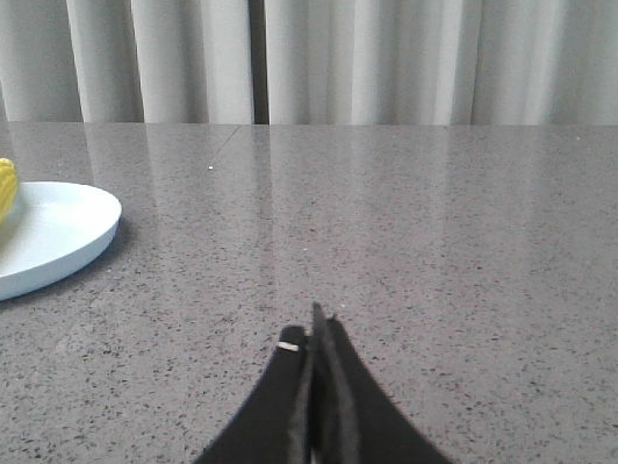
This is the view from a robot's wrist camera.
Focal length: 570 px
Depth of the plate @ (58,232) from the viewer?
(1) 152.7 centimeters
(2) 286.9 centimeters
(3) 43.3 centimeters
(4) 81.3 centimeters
3

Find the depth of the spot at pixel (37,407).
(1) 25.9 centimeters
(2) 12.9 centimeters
1

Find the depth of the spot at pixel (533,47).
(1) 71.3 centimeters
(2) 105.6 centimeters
1

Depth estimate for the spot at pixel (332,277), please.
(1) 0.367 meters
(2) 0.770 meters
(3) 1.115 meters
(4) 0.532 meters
1

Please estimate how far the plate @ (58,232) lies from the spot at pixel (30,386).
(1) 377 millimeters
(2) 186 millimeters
2

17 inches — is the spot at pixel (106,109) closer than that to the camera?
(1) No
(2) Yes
1

